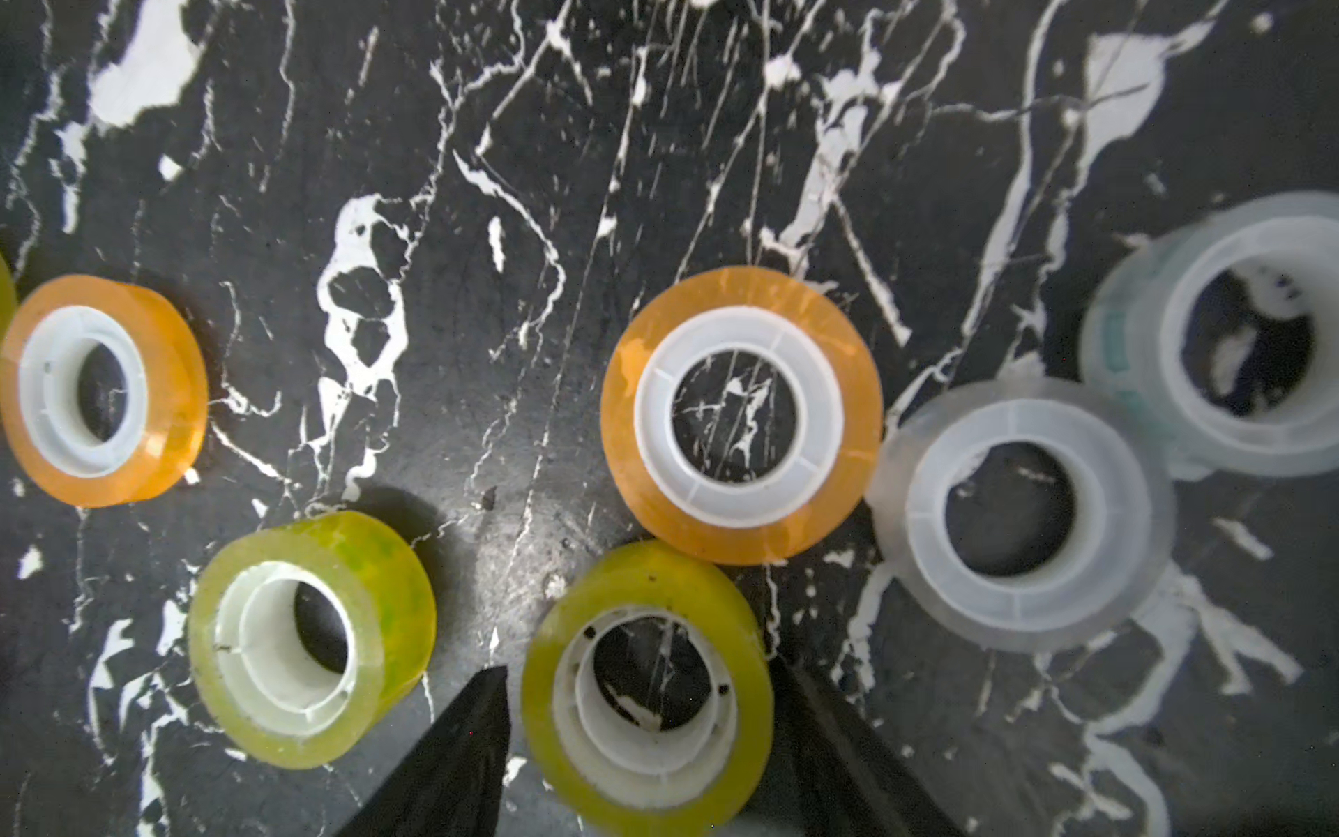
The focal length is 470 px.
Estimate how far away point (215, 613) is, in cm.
10.2
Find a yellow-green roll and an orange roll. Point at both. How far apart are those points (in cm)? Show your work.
Yellow-green roll: pixel (646, 576), depth: about 8.7 cm
Orange roll: pixel (740, 289), depth: about 9.1 cm
Offset across the image: about 5.4 cm
Depth offset = 9.1 - 8.7 = 0.4 cm
Distance = sqrt(offset across the image^2 + depth offset^2) = sqrt(5.4^2 + 0.4^2) = 5.4 cm
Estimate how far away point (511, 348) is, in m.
0.106
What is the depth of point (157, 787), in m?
0.127
